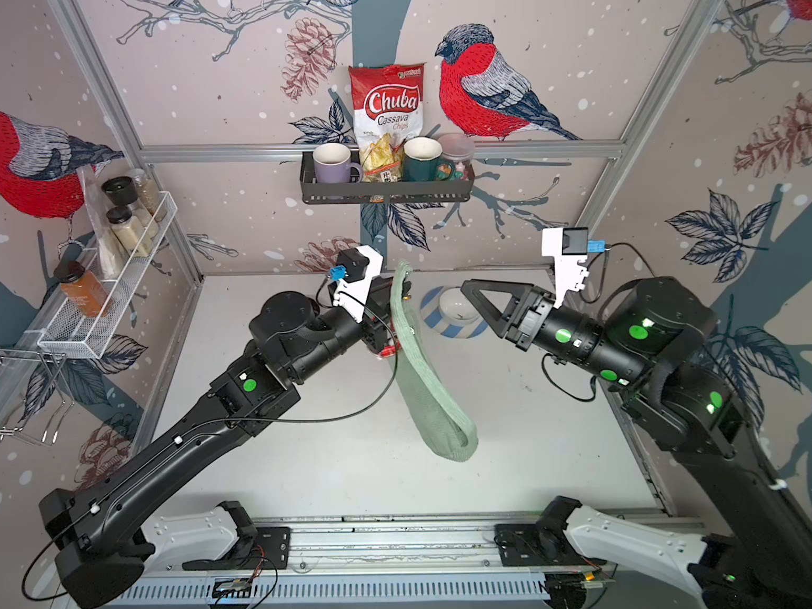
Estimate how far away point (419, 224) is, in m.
1.187
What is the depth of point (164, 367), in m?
1.075
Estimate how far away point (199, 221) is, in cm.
112.6
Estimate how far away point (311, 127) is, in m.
0.937
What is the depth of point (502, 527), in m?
0.766
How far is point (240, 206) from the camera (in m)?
1.098
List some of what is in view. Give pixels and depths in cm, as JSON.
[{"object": "white wire shelf", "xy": [87, 336], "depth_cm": 63.1}, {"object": "orange spice jar", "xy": [80, 286], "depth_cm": 66.3}, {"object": "green mug", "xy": [423, 160], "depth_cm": 80.6}, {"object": "white spice jar", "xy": [121, 219], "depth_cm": 75.7}, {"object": "black lid spice jar", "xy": [119, 190], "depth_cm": 78.1}, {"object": "brown spice jar", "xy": [149, 192], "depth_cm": 86.1}]
